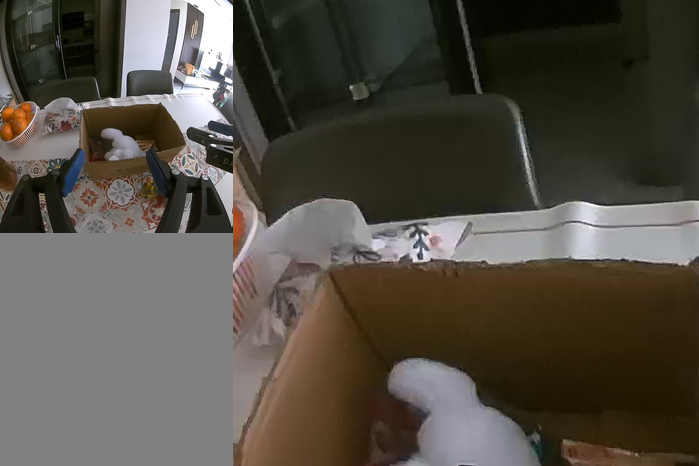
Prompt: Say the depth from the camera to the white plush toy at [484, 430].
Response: 10.7 inches

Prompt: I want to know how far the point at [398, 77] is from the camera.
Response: 62.5 inches

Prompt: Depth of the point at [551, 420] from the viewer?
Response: 14.3 inches

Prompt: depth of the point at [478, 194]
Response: 23.8 inches

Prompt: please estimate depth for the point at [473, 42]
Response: 57.8 inches

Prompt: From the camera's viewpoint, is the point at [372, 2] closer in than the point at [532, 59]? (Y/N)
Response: Y

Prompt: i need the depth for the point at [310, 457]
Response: 11.8 inches

